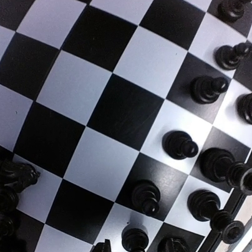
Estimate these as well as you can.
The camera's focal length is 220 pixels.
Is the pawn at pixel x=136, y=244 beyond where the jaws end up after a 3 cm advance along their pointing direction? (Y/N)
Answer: N.
